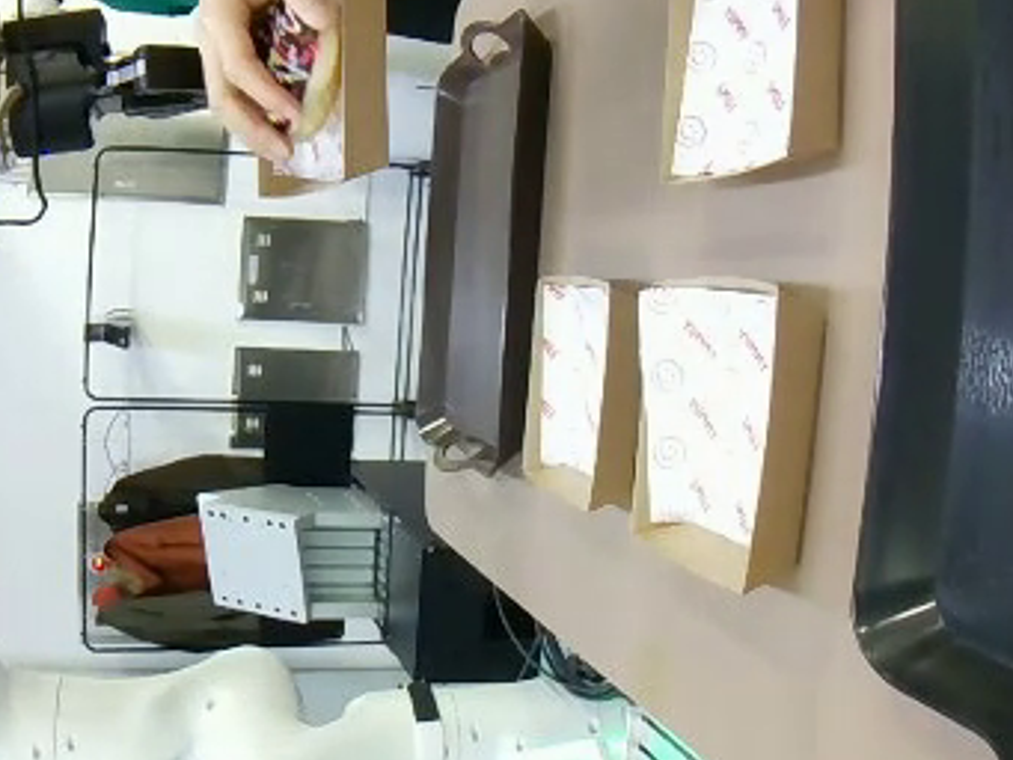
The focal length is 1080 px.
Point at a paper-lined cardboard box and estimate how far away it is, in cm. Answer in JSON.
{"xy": [354, 143], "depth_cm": 54.4}
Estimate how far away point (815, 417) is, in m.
0.480
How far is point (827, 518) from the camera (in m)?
0.473
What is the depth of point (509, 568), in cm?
91.1
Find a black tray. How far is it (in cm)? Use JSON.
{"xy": [473, 283], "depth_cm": 100.9}
